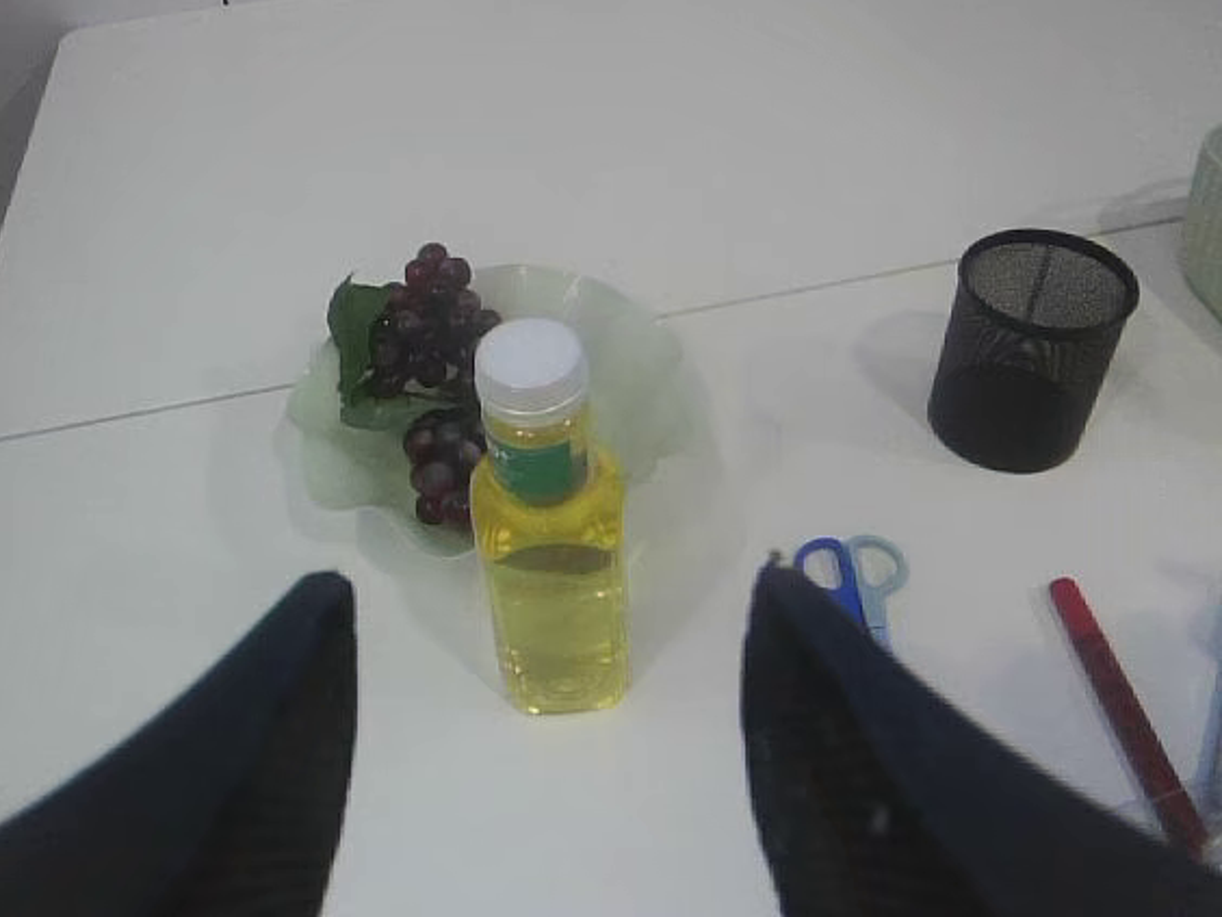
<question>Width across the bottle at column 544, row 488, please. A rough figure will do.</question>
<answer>Close to 6 cm.</answer>
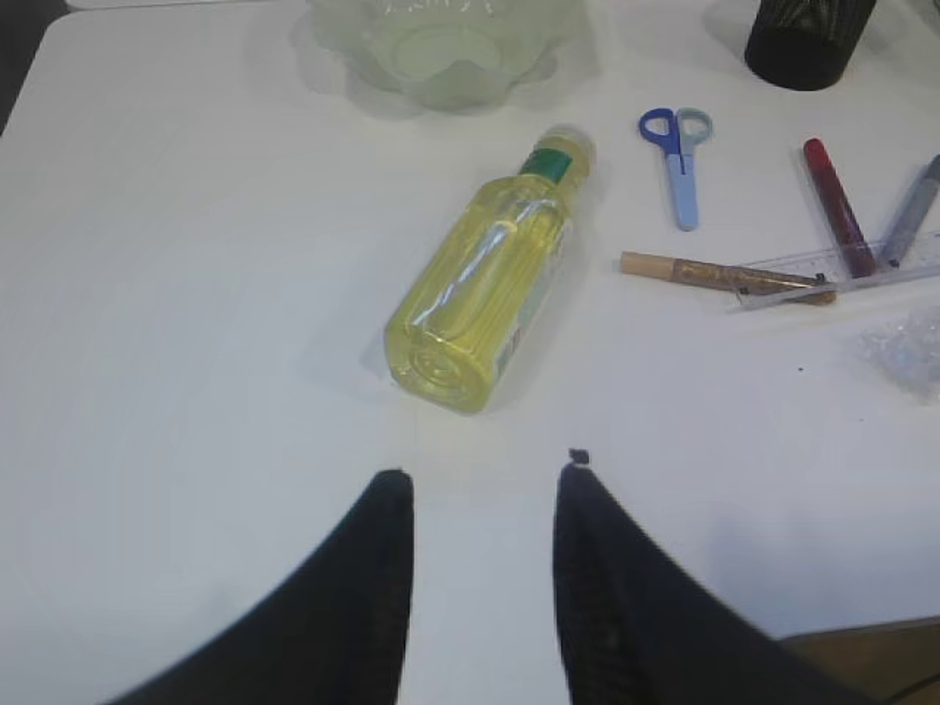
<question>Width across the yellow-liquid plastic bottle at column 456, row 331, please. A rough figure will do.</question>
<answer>Close to 6 cm.</answer>
